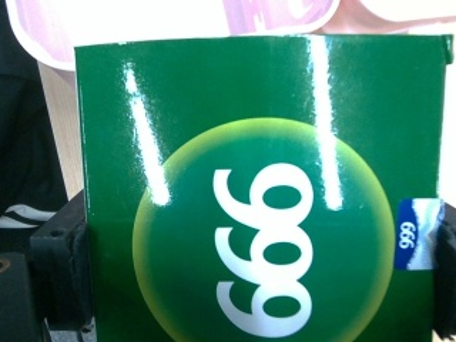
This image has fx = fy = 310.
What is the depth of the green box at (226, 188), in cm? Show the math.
True size ≈ 7.6 cm
Edge pixels: (86, 188), (436, 188)
Size in the image = 436 − 86 = 350 px
Distance from the camera = focal length × true size ÷ size in the image = 310 × 7.6 ÷ 350 = 6.7 cm
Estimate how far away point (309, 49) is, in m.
0.062
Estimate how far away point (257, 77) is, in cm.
6.3
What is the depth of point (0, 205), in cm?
34.8
